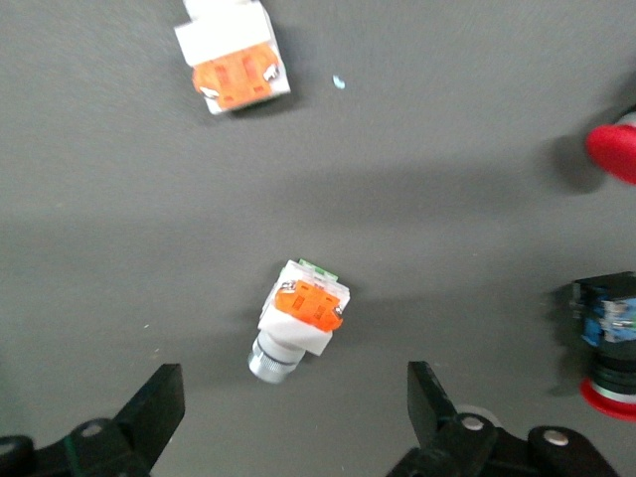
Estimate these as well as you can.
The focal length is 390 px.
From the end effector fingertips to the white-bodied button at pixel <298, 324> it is 3.9 cm.
